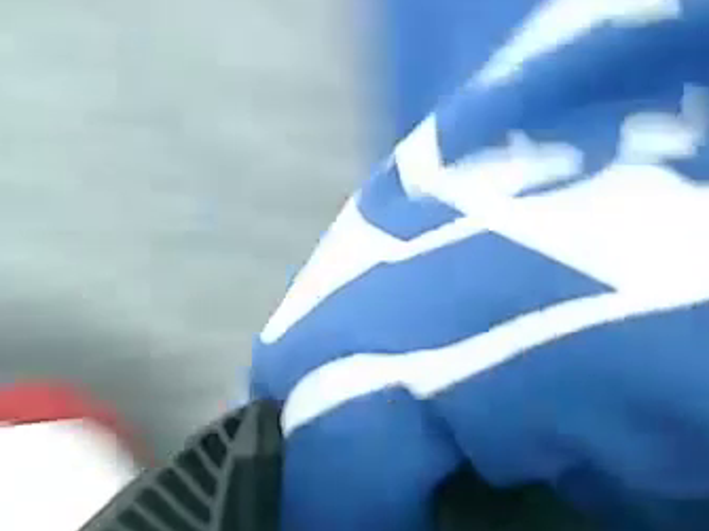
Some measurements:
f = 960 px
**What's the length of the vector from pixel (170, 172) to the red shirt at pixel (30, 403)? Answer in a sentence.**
Pixel (170, 172) and the red shirt at pixel (30, 403) sit about 7.6 cm from each other.

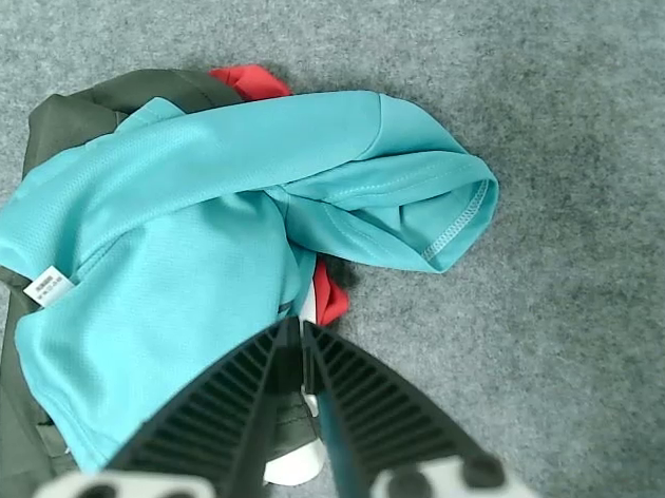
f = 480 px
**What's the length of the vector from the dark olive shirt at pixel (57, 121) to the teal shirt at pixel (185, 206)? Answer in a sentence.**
The dark olive shirt at pixel (57, 121) and the teal shirt at pixel (185, 206) sit about 7.8 cm from each other.

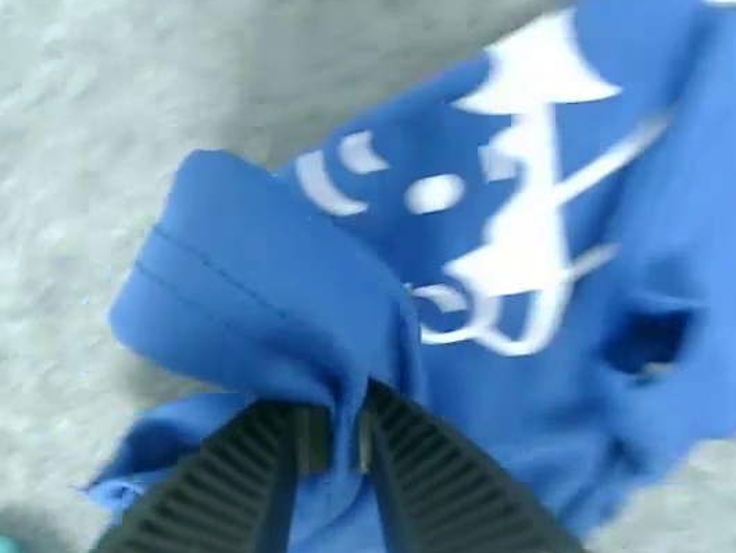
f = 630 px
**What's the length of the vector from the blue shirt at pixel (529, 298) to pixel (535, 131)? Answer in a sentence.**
The blue shirt at pixel (529, 298) and pixel (535, 131) sit about 3.6 cm from each other.

